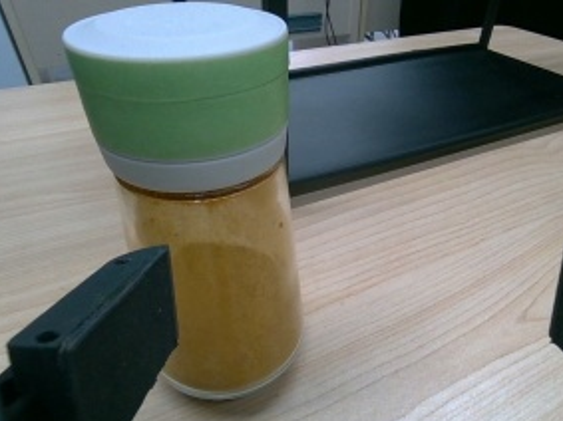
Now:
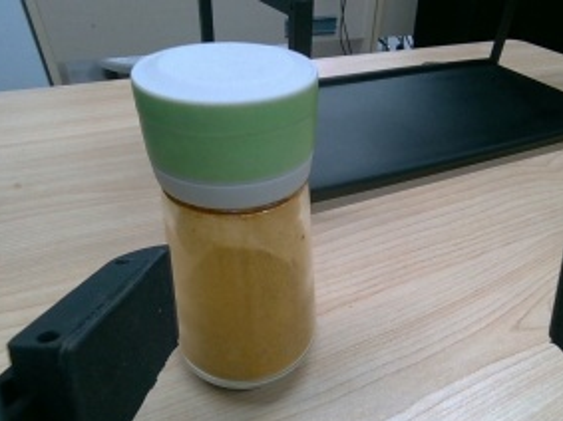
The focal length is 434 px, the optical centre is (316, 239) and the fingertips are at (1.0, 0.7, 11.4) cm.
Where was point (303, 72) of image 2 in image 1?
[268, 28]
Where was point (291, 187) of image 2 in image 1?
[262, 165]
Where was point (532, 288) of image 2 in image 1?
[537, 276]
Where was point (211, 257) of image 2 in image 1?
[175, 250]
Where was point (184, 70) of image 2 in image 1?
[125, 27]
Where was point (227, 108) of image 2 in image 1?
[174, 65]
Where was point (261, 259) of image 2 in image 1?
[233, 250]
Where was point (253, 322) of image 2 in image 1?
[229, 324]
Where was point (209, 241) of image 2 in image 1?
[171, 232]
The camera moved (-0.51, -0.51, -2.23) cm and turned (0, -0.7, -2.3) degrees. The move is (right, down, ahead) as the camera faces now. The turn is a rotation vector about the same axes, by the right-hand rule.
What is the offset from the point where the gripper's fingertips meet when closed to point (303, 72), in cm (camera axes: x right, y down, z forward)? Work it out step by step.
Match in image 1: (268, 28)
Lens distortion: small
With the camera's turn undone = (268, 28) rotated by (0, 0.7, 2.3) degrees = (282, 27)
Disparity in y = 27 - 72 = -45 px
Pixels from centre = 27 - 239 = -212 px
Depth = (focal length · move down - pixels from centre · move ahead) / disparity = (434 · (-0.51) - (-212) · (-2.23)) / (-45) = (-221.34 - 472.76) / (-45) = -694.1 / (-45) = 15.4 cm
Right of the camera = (x - centre x) · depth / focal length = (303 - 316) · 15.4 / 434 = -0.5 cm
Down from the camera = (y - centre y) · depth / focal length = (72 - 239) · 15.4 / 434 = -5.9 cm
From the fingertips = (right, down, depth) - fingertips = (-0.5, -5.9, 15.4) - (1.0, 0.7, 11.4) = (-1.5, -6.6, 4.0) cm
If I closed now, would that point be between the fingertips? no
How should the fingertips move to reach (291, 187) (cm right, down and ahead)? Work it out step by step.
Match in image 1: (262, 165)
Lens distortion: small
With the camera's turn undone = (262, 165) rotated by (0, 0.7, 2.3) degrees = (270, 163)
Disparity in y = 163 - 187 = -24 px
Pixels from centre = 163 - 239 = -76 px
Depth = (focal length · move down - pixels from centre · move ahead) / disparity = (434 · (-0.51) - (-76) · (-2.23)) / (-24) = (-221.34 - 169.48) / (-24) = -390.82 / (-24) = 16.3 cm
Right of the camera = (x - centre x) · depth / focal length = (291 - 316) · 16.3 / 434 = -0.9 cm
Down from the camera = (y - centre y) · depth / focal length = (187 - 239) · 16.3 / 434 = -2.0 cm
From the fingertips = (right, down, depth) - fingertips = (-0.9, -2.0, 16.3) - (1.0, 0.7, 11.4) = (-1.9, -2.7, 4.9) cm
If I closed now, would that point be between the fingertips? no
